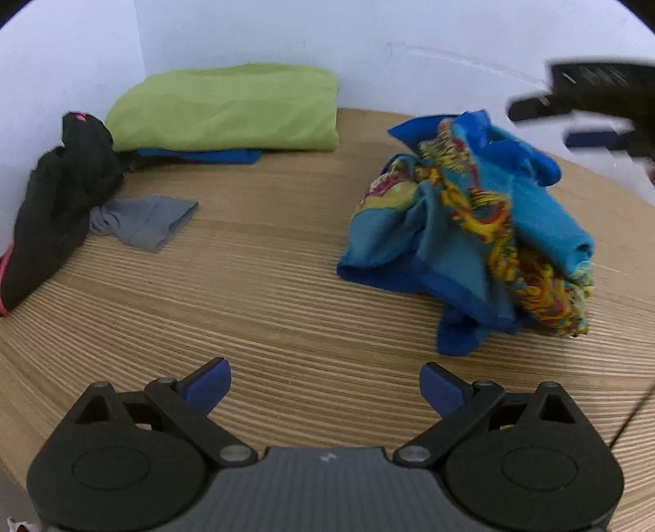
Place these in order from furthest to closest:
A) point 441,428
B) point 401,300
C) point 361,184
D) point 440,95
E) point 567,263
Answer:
1. point 440,95
2. point 361,184
3. point 401,300
4. point 567,263
5. point 441,428

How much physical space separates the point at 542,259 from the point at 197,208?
384 millimetres

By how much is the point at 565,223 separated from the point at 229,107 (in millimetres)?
484

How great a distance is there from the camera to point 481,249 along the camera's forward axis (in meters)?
0.224

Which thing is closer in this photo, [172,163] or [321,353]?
[321,353]

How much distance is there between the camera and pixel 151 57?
1.727ft

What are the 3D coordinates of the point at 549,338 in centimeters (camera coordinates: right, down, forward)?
(21.2, 4.9, 23.5)

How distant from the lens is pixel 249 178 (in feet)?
1.293

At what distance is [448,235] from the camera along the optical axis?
0.249 m

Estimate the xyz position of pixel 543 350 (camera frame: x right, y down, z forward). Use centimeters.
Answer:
(20.0, 5.7, 22.8)

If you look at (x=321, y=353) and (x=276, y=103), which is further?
(x=276, y=103)

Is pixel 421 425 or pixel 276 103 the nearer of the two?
pixel 421 425

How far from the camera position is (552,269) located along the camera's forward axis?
0.199m

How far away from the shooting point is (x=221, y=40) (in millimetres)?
505

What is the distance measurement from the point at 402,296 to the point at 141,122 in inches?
19.50

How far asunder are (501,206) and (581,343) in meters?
0.175

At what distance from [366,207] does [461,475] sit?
259 mm

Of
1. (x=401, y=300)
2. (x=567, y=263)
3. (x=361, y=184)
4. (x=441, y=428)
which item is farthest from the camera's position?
(x=361, y=184)

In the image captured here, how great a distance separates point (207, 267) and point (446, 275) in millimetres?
228

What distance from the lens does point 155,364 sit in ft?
0.746

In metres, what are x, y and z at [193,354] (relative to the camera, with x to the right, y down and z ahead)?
(-0.112, 0.055, 0.235)

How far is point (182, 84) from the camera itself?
1.376 feet

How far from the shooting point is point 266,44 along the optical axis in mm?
508
